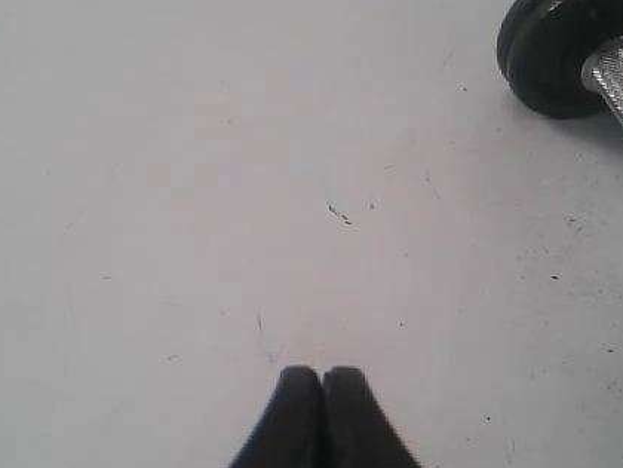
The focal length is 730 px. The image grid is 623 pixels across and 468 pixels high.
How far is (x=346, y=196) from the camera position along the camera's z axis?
0.31 metres

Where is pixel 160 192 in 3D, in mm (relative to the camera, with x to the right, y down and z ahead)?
(-62, -17, 299)

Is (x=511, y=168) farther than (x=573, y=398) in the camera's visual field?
Yes

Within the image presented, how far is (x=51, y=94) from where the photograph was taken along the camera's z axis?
1.108 ft

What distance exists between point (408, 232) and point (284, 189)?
0.06 metres

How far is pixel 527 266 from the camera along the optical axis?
296mm

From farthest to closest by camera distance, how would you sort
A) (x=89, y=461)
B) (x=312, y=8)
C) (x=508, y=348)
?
(x=312, y=8) > (x=508, y=348) > (x=89, y=461)

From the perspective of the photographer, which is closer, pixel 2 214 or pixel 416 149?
pixel 2 214

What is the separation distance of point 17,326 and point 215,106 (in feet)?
0.48

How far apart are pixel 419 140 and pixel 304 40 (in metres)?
0.10

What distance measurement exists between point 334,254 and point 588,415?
0.11 metres

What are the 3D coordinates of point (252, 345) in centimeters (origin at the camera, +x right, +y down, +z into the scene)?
(-2.0, 3.8, 24.9)

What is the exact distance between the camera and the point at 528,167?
0.34 meters

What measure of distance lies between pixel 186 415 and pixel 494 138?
0.21 metres

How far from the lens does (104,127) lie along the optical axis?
0.33m

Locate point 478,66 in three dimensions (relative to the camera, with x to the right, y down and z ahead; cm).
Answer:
(9.3, -9.3, 40.6)

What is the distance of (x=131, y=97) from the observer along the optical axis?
0.34 m

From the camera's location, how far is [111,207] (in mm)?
289

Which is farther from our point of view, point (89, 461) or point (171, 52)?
point (171, 52)

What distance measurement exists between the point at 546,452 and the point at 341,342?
0.244 ft

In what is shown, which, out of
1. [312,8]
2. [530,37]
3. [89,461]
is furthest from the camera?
[312,8]

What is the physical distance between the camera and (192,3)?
1.368ft

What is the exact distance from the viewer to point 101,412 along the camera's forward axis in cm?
22.4
